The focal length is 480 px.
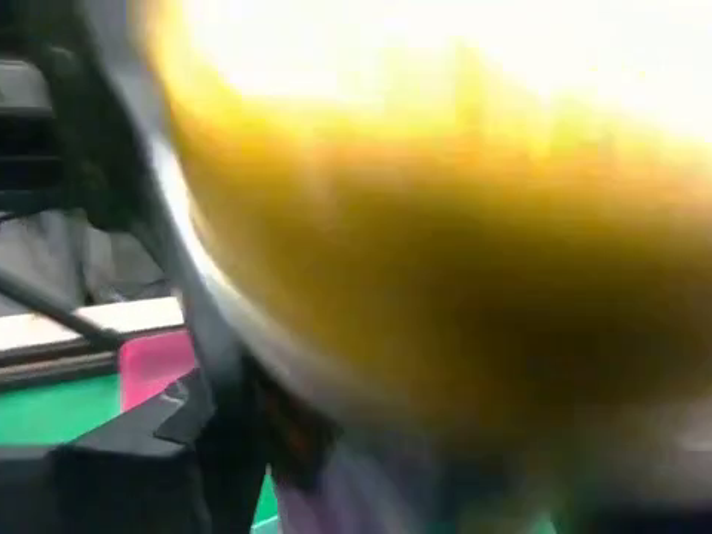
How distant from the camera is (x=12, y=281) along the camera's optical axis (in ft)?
1.880

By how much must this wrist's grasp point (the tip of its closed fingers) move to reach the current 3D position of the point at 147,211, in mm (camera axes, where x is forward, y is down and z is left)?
(-11, -29, 54)

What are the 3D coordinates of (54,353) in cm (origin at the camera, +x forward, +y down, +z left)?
(67.0, 12.1, 42.2)

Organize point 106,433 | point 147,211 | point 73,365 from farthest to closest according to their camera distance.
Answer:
1. point 73,365
2. point 147,211
3. point 106,433

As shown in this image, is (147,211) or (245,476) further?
(147,211)

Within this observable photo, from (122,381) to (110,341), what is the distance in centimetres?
11.4

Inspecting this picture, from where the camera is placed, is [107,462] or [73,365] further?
[73,365]

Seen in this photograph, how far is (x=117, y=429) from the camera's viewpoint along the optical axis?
61 millimetres

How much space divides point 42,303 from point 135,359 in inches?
5.11

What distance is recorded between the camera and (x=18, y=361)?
65.5cm

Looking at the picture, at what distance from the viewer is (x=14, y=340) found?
0.706 meters

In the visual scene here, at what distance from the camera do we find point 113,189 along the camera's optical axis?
100 millimetres

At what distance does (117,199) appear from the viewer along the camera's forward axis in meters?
0.101

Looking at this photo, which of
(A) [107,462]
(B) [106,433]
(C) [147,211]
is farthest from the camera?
(C) [147,211]

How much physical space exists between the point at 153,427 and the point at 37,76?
84 millimetres

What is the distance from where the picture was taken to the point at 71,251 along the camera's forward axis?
1655mm

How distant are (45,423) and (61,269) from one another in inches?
50.39

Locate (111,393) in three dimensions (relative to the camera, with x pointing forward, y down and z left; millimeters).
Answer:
(629, 166, 319)

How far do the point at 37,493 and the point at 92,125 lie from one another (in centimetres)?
7.7

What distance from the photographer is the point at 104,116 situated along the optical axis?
0.090 meters

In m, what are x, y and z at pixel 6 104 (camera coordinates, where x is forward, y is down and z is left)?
(0.100, -0.034, 0.073)

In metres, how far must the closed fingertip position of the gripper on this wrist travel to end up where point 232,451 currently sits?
0.049

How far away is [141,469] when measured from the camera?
0.149ft

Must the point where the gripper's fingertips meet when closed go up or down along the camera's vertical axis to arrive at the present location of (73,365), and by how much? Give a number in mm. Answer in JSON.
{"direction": "down", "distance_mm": 116}
